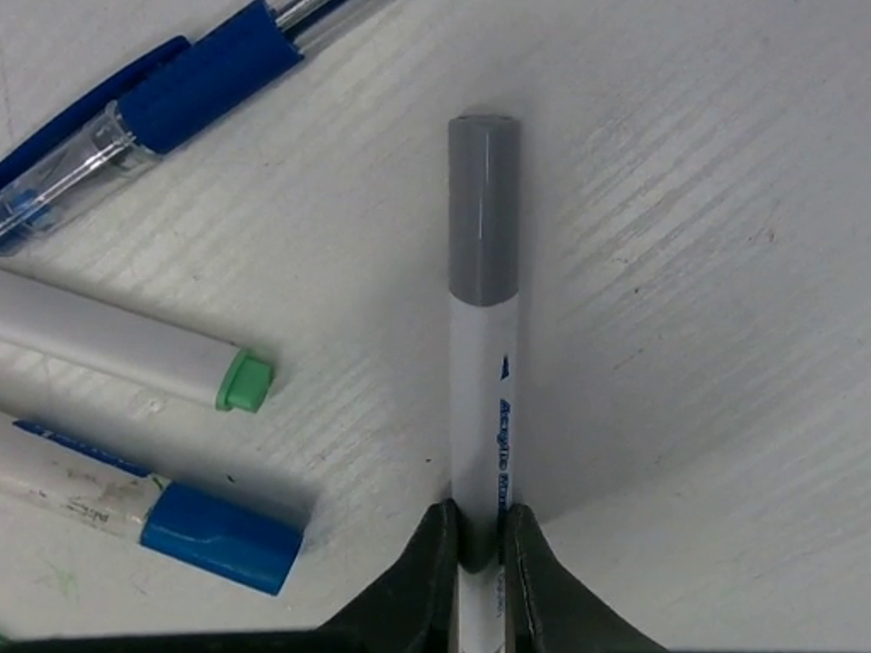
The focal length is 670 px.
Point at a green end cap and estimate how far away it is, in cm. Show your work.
Location: (245, 383)
Opposite edges: (234, 408), (259, 358)
Size in the image = √((259 − 234)² + (408 − 358)²) = 56 px
True size ≈ 1.1 cm
Distance = focal length × true size / size in the image = 670 × 1.1 / 56 = 13.2 cm
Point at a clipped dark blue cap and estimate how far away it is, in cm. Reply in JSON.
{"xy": [187, 80], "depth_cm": 10.4}
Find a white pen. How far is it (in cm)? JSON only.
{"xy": [483, 429], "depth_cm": 13.2}
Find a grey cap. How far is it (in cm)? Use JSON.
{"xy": [483, 210], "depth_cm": 11.3}
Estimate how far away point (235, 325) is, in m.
0.13
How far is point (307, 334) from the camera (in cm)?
13.3
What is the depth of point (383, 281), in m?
0.13
